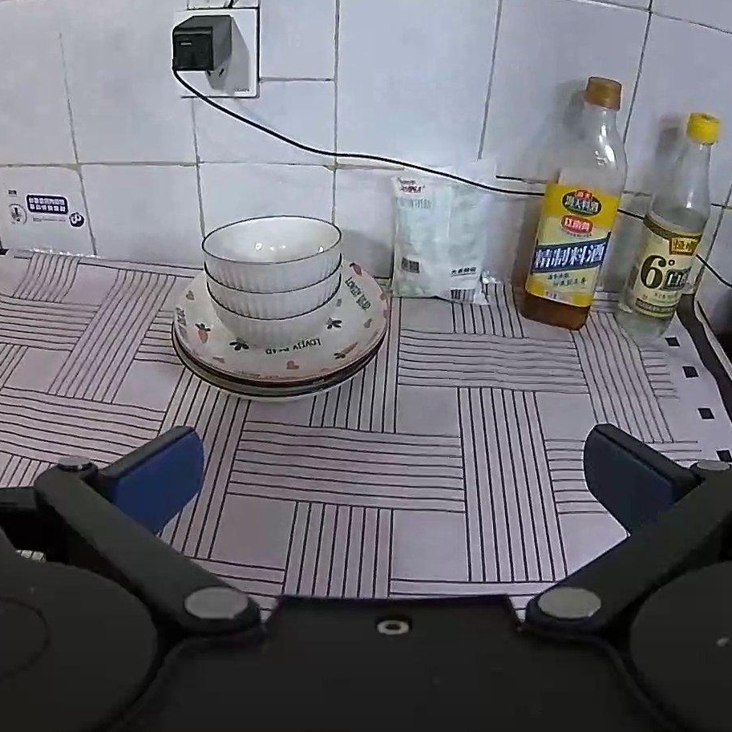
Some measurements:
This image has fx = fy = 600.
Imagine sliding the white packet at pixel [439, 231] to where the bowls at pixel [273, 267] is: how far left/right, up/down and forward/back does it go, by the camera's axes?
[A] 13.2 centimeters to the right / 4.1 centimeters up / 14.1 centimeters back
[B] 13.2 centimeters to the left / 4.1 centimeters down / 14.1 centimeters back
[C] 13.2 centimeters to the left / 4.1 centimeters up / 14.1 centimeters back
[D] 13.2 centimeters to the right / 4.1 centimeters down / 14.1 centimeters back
[B] 13.2 centimeters to the left / 4.1 centimeters down / 14.1 centimeters back

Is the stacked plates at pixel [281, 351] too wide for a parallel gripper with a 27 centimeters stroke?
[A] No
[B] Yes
[A] No

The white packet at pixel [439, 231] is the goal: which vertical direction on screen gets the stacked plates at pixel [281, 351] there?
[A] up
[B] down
[A] up

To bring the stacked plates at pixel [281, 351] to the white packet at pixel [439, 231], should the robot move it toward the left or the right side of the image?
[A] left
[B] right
[B] right

